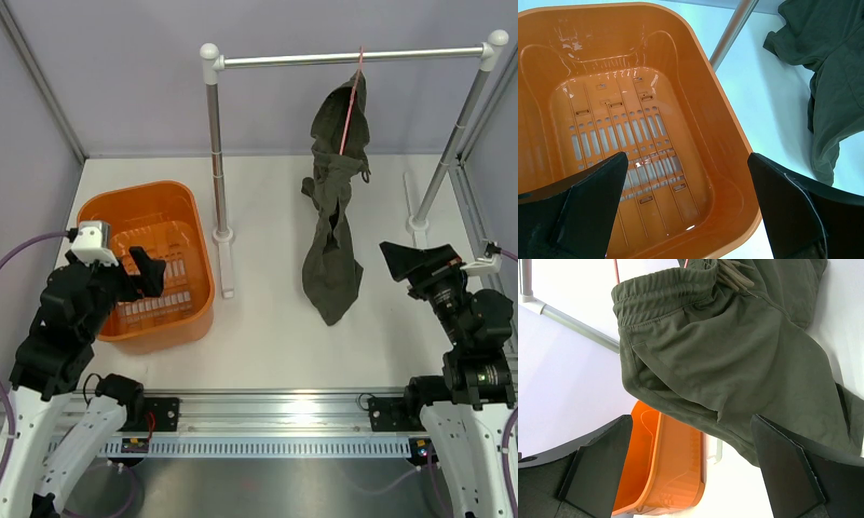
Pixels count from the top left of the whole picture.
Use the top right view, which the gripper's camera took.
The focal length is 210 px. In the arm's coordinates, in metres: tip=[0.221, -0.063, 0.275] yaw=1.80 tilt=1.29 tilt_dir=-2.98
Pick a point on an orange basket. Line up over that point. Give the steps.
Orange basket: at (723, 124)
Going straight down, the gripper lands at: (658, 197)
Error right in the image ≈ 0.080 m
Error up in the image ≈ 0.095 m
Image right, in the arm's axes = (cos(yaw), sin(yaw)) = (cos(1.80), sin(1.80)) = (-0.227, 0.974)
Image up, in the arm's axes = (-sin(yaw), cos(yaw)) = (-0.974, -0.227)
Move = error right × image right + error up × image up = 0.080 × (-0.227, 0.974) + 0.095 × (-0.974, -0.227) = (-0.111, 0.056) m
Goal = tip + move = (0.221, -0.063) + (-0.111, 0.056) = (0.110, -0.007) m
Length of the move = √((-0.111)² + 0.056²) = 0.124 m
Lined up before moving (within 0.02 m)? 0.124 ≥ 0.02, so no
